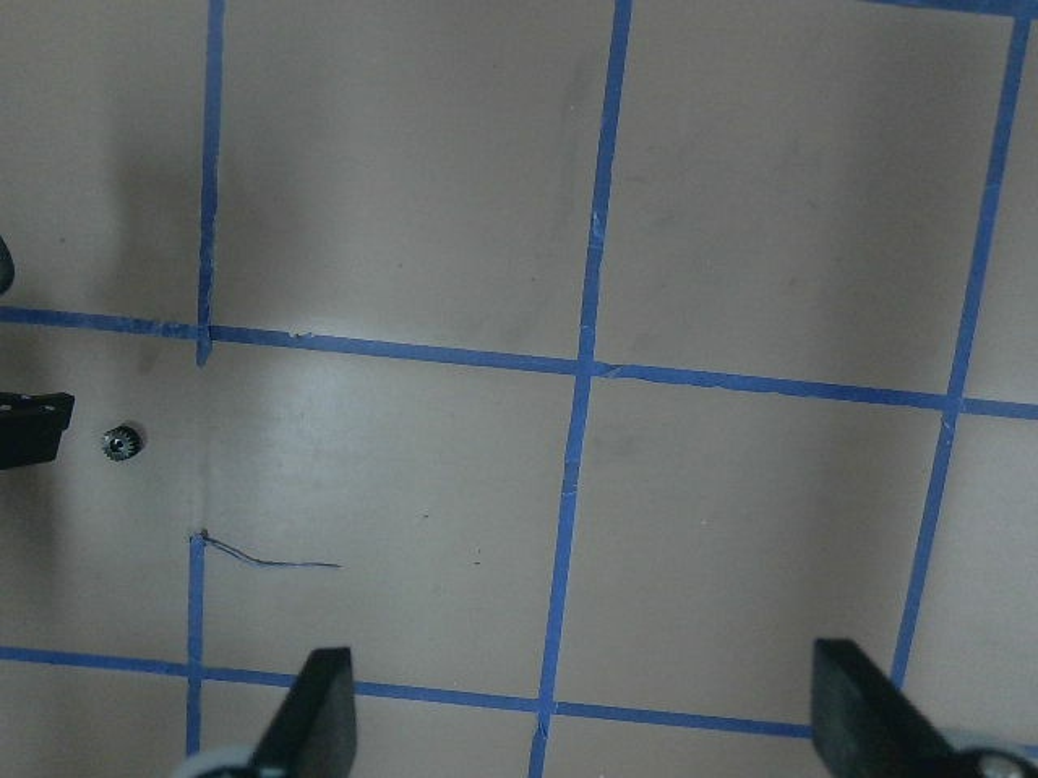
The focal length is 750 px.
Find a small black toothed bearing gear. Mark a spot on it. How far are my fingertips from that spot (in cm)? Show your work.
Where the fingertips would meet: pixel (577, 660), depth: about 16.0 cm
Small black toothed bearing gear: pixel (120, 444), depth: about 49.7 cm
Ahead = object depth - fingertip depth = 49.7 - 16.0 = 33.7 cm
Right of the fingertips: about -27.6 cm
Down from the fingertips: about -2.1 cm
Total distance = sqrt(ahead^2 + right^2 + down^2) = sqrt(33.7^2 + (-27.6)^2 + (-2.1)^2) = 43.6 cm
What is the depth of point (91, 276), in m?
0.483
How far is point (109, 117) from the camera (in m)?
0.466
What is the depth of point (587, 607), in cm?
51.4
